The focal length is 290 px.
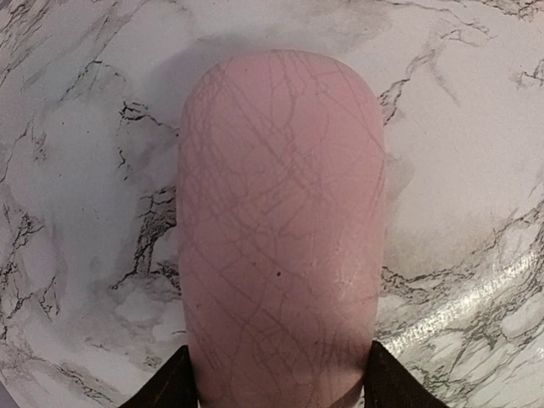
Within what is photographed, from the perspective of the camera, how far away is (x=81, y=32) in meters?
0.10

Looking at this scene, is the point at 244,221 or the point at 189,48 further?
the point at 189,48

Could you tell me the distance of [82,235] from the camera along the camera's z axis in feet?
0.38

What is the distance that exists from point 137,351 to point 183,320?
3.6cm

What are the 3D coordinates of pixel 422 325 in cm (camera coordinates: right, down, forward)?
(6.6, 5.3, 11.3)

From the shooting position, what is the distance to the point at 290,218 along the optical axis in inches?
2.85

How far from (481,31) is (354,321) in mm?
142

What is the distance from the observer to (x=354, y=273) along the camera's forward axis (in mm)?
77

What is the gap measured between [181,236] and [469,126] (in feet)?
0.40

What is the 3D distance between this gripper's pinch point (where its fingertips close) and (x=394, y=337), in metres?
0.06

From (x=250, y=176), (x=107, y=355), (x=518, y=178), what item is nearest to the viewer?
(x=250, y=176)

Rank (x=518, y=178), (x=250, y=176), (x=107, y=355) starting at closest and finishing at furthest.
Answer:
(x=250, y=176), (x=518, y=178), (x=107, y=355)

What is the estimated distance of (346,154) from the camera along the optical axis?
0.07 m

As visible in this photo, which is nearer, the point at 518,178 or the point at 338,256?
the point at 338,256

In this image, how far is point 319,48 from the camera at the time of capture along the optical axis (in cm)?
10.1

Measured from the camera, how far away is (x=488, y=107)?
0.328 ft

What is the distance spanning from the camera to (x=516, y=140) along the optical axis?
101mm

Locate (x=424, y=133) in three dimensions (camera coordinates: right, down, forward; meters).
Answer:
(0.060, -0.031, 0.103)

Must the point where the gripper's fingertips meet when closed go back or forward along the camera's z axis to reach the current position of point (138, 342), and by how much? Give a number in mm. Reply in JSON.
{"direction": "forward", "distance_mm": 28}

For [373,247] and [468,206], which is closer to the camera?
[373,247]

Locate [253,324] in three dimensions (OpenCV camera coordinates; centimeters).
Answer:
(-0.6, 3.1, 7.4)

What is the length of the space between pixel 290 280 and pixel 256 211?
0.02 m

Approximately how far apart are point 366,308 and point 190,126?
7.4 cm

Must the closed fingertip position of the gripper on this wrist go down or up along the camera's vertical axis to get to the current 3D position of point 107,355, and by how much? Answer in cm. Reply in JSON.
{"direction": "down", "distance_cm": 2.6}

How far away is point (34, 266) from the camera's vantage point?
12.0 centimetres

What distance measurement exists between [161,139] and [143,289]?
66 millimetres

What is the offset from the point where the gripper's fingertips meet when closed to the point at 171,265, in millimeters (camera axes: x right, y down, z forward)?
(-46, -30, 22)
